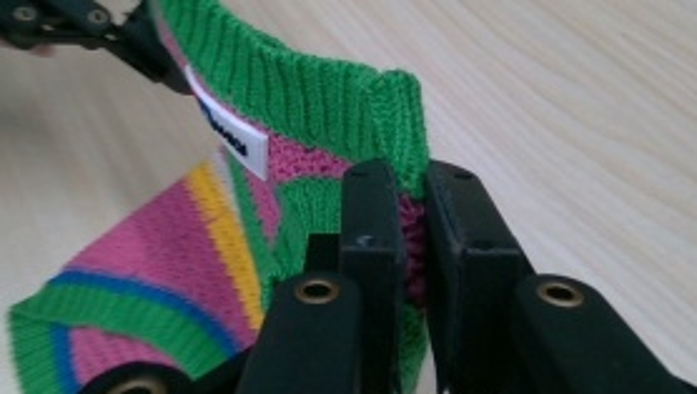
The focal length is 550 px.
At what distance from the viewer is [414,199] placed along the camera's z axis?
10.9cm

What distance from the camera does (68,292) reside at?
0.791 ft

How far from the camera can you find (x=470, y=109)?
0.285m

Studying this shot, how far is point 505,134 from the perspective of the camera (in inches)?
10.88

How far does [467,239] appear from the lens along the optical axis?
0.254 feet

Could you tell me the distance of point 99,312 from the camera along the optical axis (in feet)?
0.777

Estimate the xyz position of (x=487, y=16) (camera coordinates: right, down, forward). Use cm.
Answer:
(8.2, -10.7, 31.5)

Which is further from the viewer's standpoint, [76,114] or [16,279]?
[76,114]

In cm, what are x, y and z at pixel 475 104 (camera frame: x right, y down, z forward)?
(6.7, -4.9, 28.6)

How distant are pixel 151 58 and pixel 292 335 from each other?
173 mm

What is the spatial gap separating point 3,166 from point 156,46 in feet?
0.450

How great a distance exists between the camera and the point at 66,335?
23.5 centimetres

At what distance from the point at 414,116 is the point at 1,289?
22.3 centimetres

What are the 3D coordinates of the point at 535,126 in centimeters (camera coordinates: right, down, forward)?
(9.6, -3.6, 27.8)

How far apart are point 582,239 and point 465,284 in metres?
0.195

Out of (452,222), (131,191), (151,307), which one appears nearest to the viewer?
(452,222)

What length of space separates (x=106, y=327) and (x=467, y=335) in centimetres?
20.0

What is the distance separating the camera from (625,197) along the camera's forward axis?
25.7 centimetres

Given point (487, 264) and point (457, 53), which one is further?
point (457, 53)

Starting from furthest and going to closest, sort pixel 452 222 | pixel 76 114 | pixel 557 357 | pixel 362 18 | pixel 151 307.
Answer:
pixel 362 18
pixel 76 114
pixel 151 307
pixel 452 222
pixel 557 357

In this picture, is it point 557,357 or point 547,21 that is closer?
point 557,357

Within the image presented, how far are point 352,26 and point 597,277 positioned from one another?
0.189m

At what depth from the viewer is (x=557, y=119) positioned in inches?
11.01
